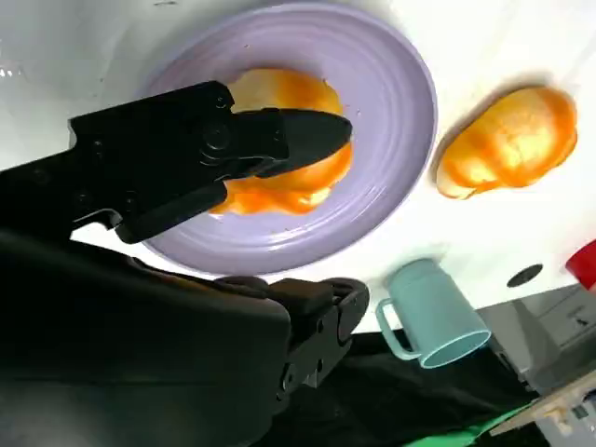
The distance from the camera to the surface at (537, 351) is 160.9 centimeters.
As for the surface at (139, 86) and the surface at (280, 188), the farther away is the surface at (280, 188).
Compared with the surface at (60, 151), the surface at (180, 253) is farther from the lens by 5.5 centimeters.
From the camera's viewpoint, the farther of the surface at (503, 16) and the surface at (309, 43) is the surface at (503, 16).
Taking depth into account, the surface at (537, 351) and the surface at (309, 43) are 189.3 centimeters apart.
